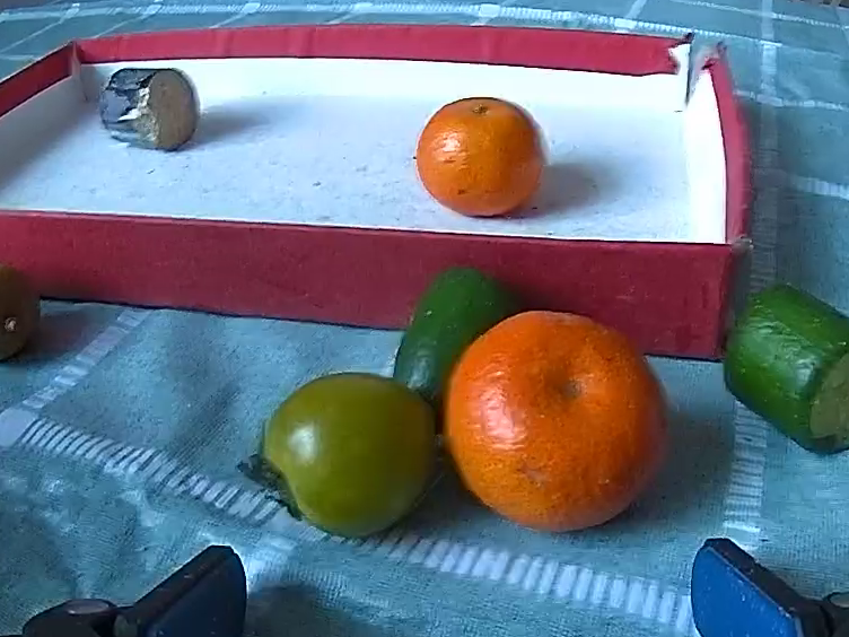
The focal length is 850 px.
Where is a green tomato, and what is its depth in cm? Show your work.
Location: (350, 443)
Edges: (295, 390), (413, 508)
Size in pixels = sqrt((413 - 295)^2 + (508 - 390)^2) = 167 px
True size: about 3.2 cm
Depth = focal length * true size / size in pixels = 850 * 3.2 / 167 = 16.3 cm
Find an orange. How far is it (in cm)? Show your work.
Location: (557, 412)
Edges: (444, 421), (665, 421)
Size in pixels = 665 - 444 = 221 px
True size: about 4.3 cm
Depth = focal length * true size / size in pixels = 850 * 4.3 / 221 = 16.5 cm
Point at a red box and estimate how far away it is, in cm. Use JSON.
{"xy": [318, 102], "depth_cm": 36.3}
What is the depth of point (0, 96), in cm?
33.1
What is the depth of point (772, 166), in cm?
31.6
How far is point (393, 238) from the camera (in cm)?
20.5
